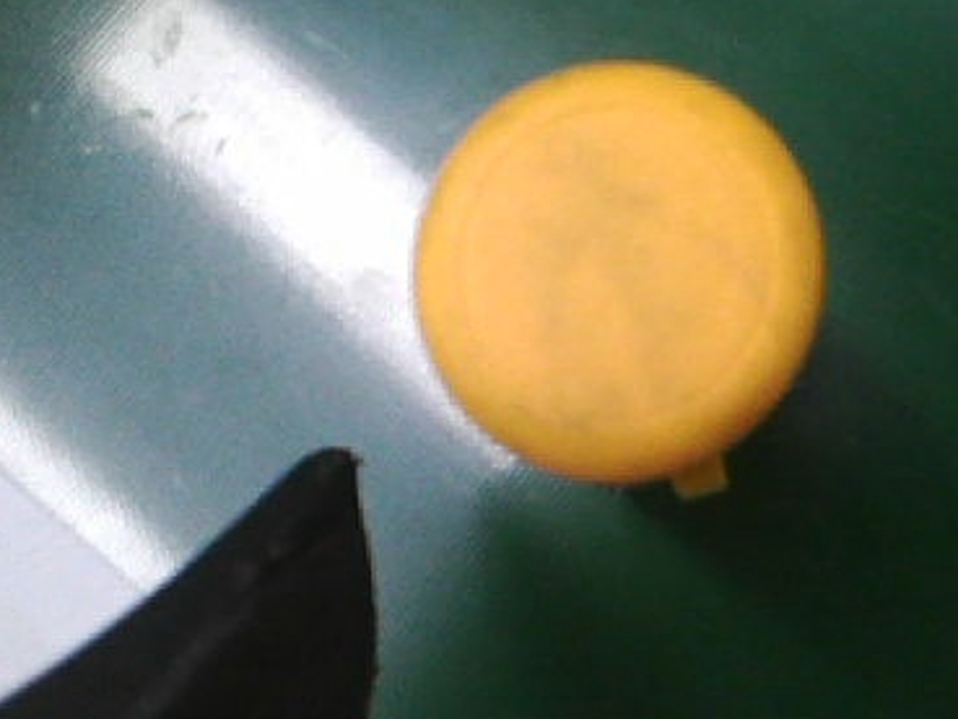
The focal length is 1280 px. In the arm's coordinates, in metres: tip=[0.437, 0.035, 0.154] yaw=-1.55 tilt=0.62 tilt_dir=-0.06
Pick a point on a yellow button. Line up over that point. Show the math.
Yellow button: pixel (619, 255)
Going straight down, the gripper lands at: (672, 533)
Offset right in the picture ≈ -0.006 m
Offset up in the picture ≈ 0.026 m
Picture right, in the arm's axes = (cos(yaw), sin(yaw)) = (cos(-1.55), sin(-1.55)) = (0.021, -1.000)
Picture up, in the arm's axes = (-sin(yaw), cos(yaw)) = (1.000, 0.021)
Move = offset right × picture right + offset up × picture up = -0.006 × (0.021, -1.000) + 0.026 × (1.000, 0.021) = (0.026, 0.007) m
Target = tip + move = (0.437, 0.035) + (0.026, 0.007) = (0.463, 0.042) m
Distance to move = √(0.026² + 0.007²) = 0.027 m
Lined up already (within 0.02 m)? 0.027 ≥ 0.02, so no
